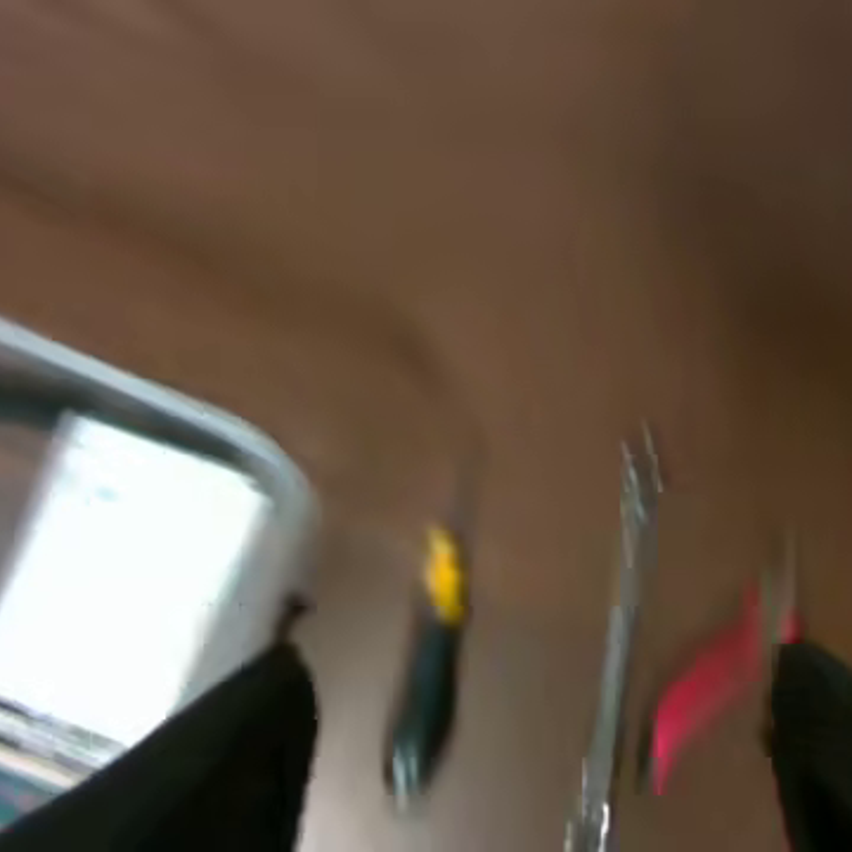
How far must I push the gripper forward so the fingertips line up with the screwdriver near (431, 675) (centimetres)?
17.3 cm

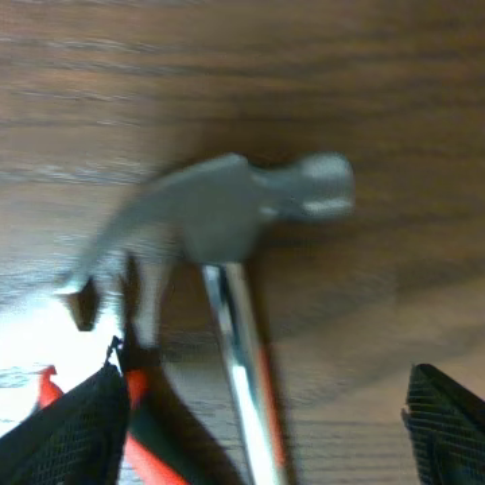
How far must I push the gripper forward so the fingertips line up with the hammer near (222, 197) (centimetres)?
3.2 cm

